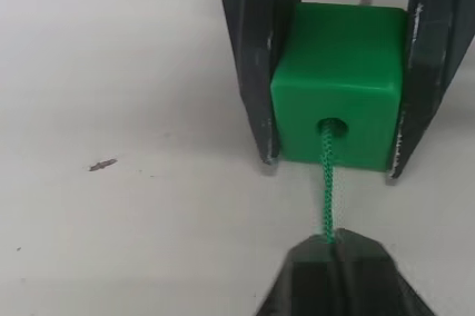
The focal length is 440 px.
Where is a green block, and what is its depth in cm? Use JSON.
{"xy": [339, 69], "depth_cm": 10.0}
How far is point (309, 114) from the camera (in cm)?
10.6
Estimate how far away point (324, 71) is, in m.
0.10
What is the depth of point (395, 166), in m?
0.11
